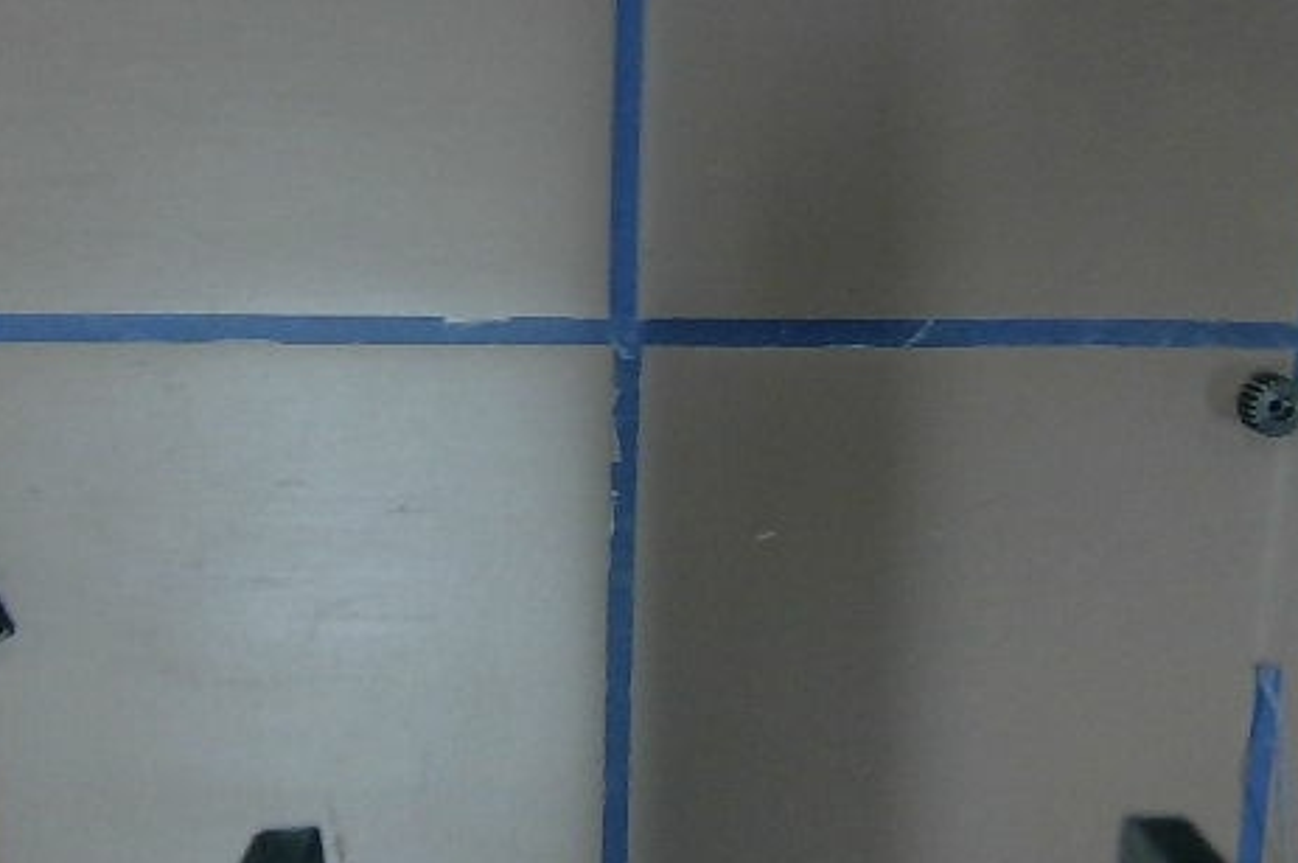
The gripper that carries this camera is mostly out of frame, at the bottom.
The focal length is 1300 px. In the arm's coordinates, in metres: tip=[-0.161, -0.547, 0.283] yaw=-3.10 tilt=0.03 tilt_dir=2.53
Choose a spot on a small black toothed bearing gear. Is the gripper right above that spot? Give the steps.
Small black toothed bearing gear: at (1268, 404)
Spot straight below the gripper: (636, 434)
Gap right in the picture: about 0.223 m
Gap up in the picture: about 0.008 m
Picture right, in the arm's axes = (cos(yaw), sin(yaw)) = (cos(-3.10), sin(-3.10)) = (-0.999, -0.042)
Picture up, in the arm's axes = (-sin(yaw), cos(yaw)) = (0.042, -0.999)
Move = gap right * picture right + gap up * picture up = 0.223 * (-0.999, -0.042) + 0.008 * (0.042, -0.999) = (-0.222, -0.017) m
Target = tip + move = (-0.161, -0.547) + (-0.222, -0.017) = (-0.383, -0.564) m
Length of the move = sqrt((-0.222)^2 + (-0.017)^2) = 0.223 m
Lined up (within 0.02 m)? 0.223 >= 0.02, so no
